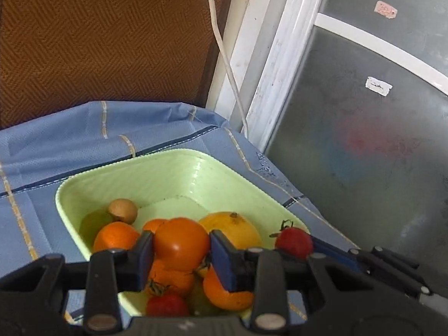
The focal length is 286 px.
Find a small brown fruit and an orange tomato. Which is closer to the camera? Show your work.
Small brown fruit: pixel (124, 210), depth ≈ 24.0 cm
Orange tomato: pixel (181, 243), depth ≈ 13.6 cm
Compare the depths: 13.6 < 24.0
Closer to the camera: orange tomato
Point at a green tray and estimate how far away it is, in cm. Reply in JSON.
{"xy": [179, 176], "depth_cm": 30.3}
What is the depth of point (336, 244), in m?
0.30
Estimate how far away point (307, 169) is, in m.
0.47
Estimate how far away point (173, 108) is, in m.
0.43
